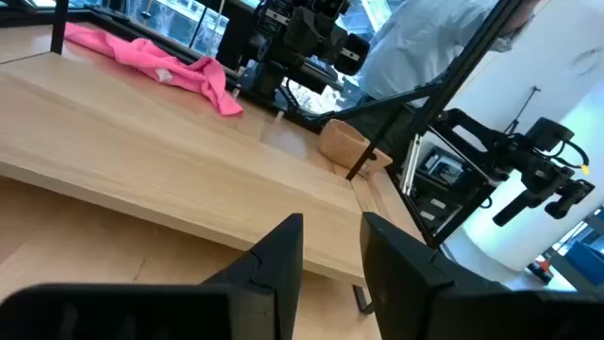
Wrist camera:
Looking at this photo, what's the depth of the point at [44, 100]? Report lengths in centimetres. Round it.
27 cm
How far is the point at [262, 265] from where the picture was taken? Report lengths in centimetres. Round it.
7 cm
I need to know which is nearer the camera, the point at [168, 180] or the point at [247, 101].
The point at [168, 180]
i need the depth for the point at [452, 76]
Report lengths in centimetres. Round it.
69 cm
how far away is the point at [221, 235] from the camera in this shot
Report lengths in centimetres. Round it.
24 cm
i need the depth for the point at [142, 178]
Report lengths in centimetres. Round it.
25 cm
